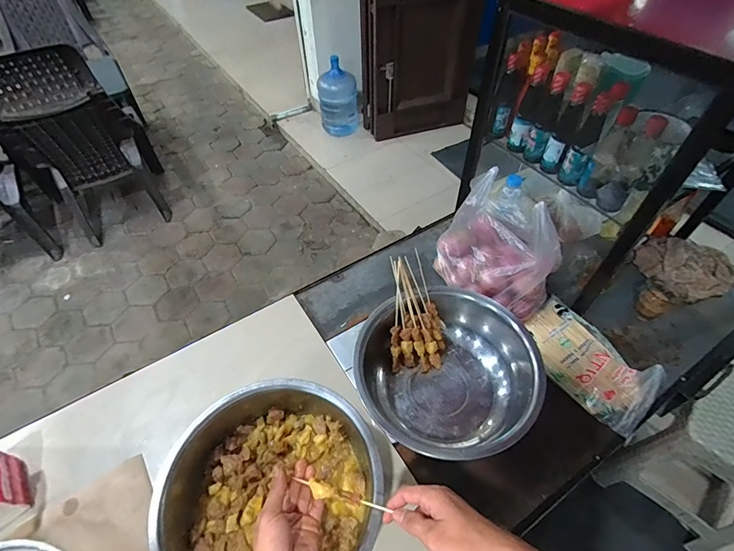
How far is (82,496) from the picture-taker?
24.06 inches

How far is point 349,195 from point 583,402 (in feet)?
6.312

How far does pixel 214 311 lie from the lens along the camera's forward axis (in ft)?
6.253

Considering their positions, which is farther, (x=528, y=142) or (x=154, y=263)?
(x=154, y=263)

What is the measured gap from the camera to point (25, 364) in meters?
1.763

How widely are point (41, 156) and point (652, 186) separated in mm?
2321

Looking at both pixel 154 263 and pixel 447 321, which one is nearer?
pixel 447 321

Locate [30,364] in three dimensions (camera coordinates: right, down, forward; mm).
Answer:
(-1540, 405, 1763)

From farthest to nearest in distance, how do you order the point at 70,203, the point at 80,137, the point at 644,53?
the point at 70,203 > the point at 80,137 > the point at 644,53

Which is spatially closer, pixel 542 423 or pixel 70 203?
pixel 542 423

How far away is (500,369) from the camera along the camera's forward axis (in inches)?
26.87

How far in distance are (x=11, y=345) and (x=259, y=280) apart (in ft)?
3.907

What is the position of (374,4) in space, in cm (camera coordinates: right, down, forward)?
(3.9, -145.1, 206.4)

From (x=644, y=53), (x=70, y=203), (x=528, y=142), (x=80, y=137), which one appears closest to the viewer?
(x=644, y=53)

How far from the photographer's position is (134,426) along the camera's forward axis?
675mm

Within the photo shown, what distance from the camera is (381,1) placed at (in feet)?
6.660

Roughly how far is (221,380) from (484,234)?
58.5cm

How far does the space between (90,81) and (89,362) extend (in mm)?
1212

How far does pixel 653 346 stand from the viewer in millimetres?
766

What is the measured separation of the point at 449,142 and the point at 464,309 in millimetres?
2051

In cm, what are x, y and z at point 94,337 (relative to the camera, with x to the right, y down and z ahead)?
(-130.7, 29.7, 185.2)

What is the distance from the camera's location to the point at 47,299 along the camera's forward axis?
6.630 feet

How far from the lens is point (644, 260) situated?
2.931ft
